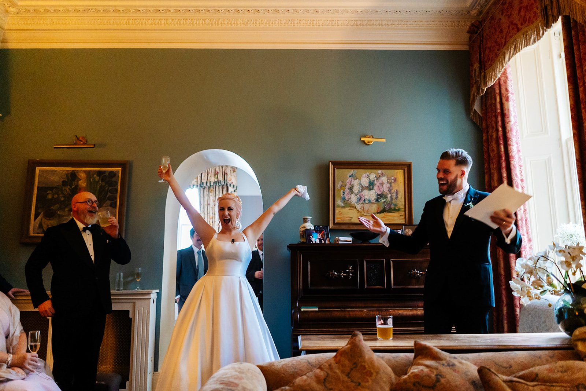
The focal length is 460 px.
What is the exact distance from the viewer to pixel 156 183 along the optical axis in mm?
4578

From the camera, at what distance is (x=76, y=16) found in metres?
4.78

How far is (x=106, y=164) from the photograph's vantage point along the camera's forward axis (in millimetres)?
4559

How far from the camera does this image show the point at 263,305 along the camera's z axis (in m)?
4.41

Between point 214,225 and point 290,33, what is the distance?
176 inches

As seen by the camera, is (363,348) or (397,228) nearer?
(363,348)

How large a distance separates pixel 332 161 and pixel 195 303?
2020 millimetres

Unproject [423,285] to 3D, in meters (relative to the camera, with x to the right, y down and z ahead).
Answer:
(1.12, 0.77, 3.97)

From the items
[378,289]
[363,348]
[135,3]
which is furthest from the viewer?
[135,3]

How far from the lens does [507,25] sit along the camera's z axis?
162 inches

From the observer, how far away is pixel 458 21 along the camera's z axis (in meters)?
4.82

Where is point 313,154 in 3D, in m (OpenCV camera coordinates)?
(0.21, -0.41, 4.65)

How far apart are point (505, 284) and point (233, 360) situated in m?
2.51

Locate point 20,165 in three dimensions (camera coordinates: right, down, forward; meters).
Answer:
(-2.69, -0.29, 4.57)

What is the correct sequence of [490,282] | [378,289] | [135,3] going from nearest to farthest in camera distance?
[490,282]
[378,289]
[135,3]

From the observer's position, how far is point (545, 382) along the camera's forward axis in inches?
67.9

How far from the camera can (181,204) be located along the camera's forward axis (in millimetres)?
3555

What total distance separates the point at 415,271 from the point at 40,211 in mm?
3545

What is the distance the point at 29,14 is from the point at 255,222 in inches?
130

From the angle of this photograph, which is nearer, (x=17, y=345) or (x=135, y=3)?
(x=17, y=345)

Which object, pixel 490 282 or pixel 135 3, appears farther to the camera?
pixel 135 3

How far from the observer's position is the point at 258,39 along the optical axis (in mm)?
4832

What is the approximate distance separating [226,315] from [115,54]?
10.3ft
